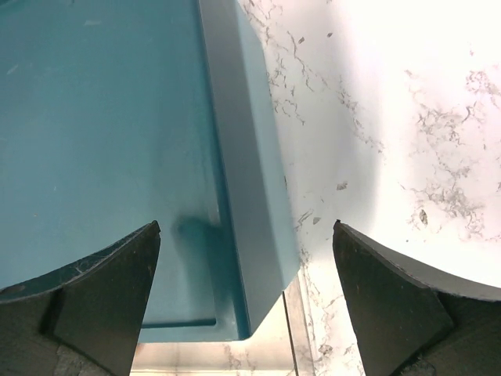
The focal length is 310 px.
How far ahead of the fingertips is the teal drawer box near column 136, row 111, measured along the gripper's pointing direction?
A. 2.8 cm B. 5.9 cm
B
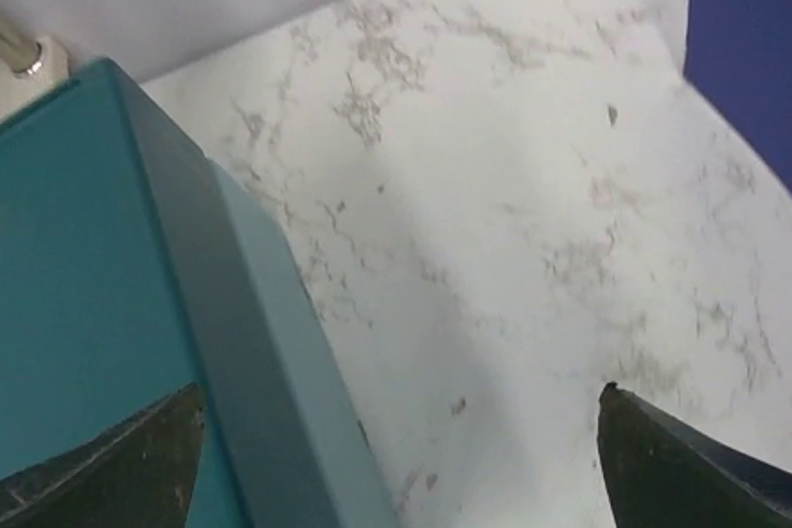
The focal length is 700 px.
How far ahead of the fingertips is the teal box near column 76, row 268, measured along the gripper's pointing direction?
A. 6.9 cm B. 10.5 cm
B
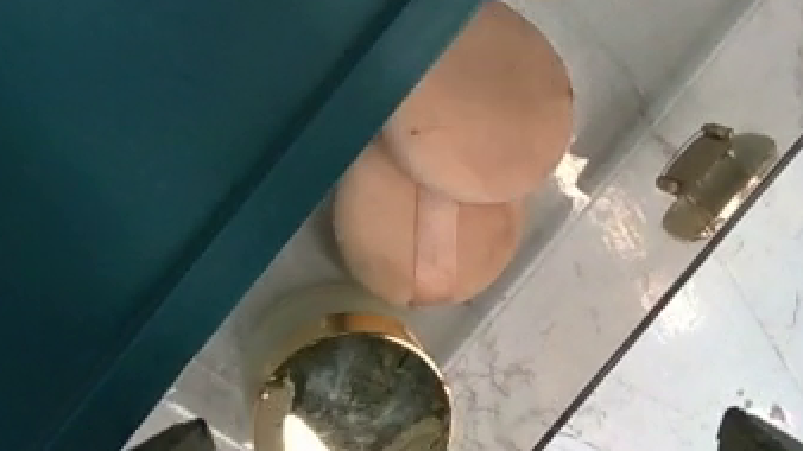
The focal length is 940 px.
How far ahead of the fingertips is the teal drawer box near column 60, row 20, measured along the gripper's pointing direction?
1.9 cm
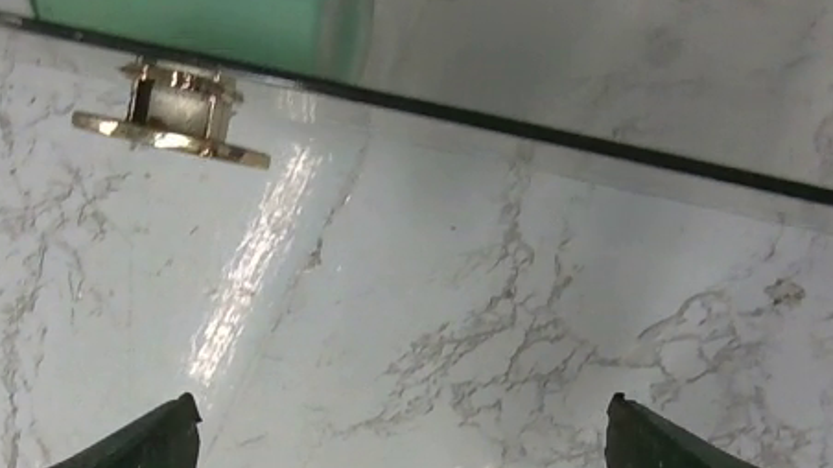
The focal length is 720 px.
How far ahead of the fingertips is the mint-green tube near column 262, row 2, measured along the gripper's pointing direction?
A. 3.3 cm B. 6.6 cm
B
